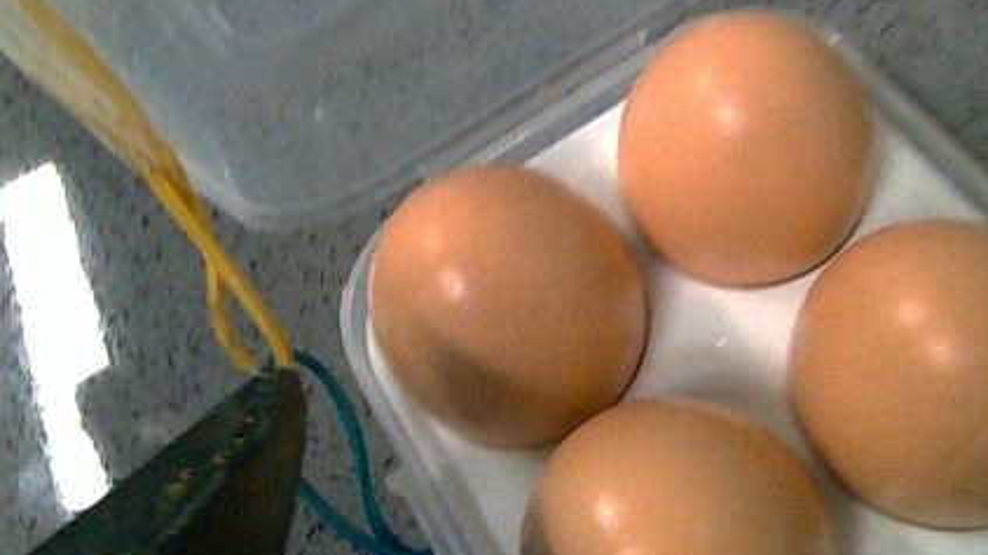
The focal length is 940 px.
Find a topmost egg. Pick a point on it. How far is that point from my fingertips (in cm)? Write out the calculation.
Where the fingertips would meet: pixel (637, 399), depth ≈ 10.0 cm
Topmost egg: pixel (745, 132), depth ≈ 13.5 cm
Ahead = object depth - fingertip depth = 13.5 - 10.0 = 3.5 cm
Right of the fingertips ≈ 1.8 cm
Down from the fingertips ≈ -3.1 cm
Straight-line distance = sqrt(ahead^2 + right^2 + down^2) = sqrt(3.5^2 + 1.8^2 + (-3.1)^2) = 5.0 cm
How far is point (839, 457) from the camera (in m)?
0.122
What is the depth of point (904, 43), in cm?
21.1
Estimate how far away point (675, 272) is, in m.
0.150
